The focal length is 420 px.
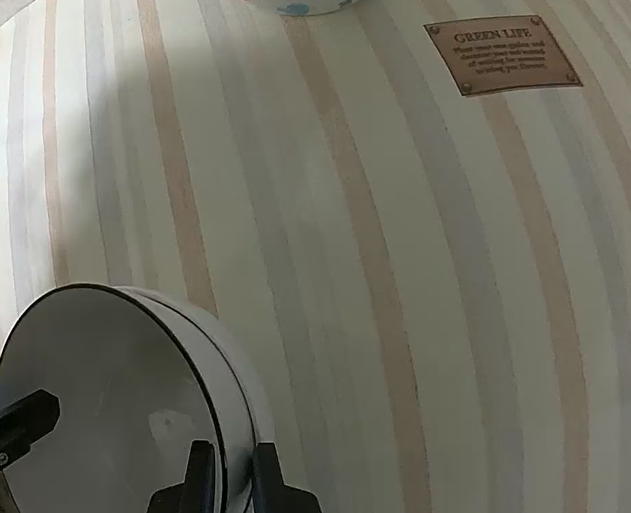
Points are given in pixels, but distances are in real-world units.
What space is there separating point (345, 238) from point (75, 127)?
181 mm

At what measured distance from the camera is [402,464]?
16.8cm

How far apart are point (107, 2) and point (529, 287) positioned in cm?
31.9

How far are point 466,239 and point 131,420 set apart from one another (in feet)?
0.535

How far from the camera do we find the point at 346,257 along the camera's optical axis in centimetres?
18.8

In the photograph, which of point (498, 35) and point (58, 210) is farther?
point (58, 210)

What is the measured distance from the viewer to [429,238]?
18.3 cm

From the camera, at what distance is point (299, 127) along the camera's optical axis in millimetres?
201

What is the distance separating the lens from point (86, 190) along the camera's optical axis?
8.58 inches

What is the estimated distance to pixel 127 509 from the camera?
137 mm

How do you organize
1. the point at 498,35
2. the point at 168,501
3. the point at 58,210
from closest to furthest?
1. the point at 168,501
2. the point at 498,35
3. the point at 58,210

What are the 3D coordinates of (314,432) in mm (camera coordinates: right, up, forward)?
(1, -78, 177)

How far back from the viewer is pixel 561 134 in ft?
0.591

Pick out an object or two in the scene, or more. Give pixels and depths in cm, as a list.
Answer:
- striped tablecloth (368, 266): 18.5 cm
- brown leather-like label (501, 56): 19.1 cm

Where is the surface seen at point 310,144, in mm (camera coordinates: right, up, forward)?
(-1, 54, 199)

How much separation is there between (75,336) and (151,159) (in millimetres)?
111

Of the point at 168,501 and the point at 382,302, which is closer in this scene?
the point at 168,501

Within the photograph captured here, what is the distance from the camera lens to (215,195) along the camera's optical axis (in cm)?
20.3
